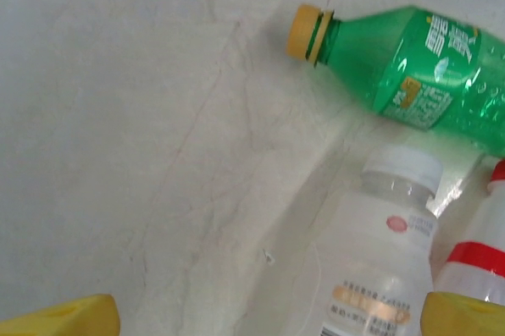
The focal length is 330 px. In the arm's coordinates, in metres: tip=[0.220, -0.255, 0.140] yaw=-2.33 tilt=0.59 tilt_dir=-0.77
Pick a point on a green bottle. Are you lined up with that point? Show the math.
Green bottle: pixel (424, 74)
Going straight down, the gripper lands at: (266, 266)
Offset right in the picture ≈ 0.078 m
Offset up in the picture ≈ 0.099 m
Picture right, in the arm's axes = (cos(yaw), sin(yaw)) = (cos(-2.33), sin(-2.33)) = (-0.688, -0.725)
Picture up, in the arm's axes = (-sin(yaw), cos(yaw)) = (0.725, -0.688)
Move = offset right · picture right + offset up · picture up = 0.078 · (-0.688, -0.725) + 0.099 · (0.725, -0.688) = (0.018, -0.125) m
New position = tip + move = (0.220, -0.255) + (0.018, -0.125) = (0.238, -0.380) m
Distance to move = √(0.018² + (-0.125)²) = 0.126 m
Lined up (within 0.02 m)? 0.126 ≥ 0.02, so no
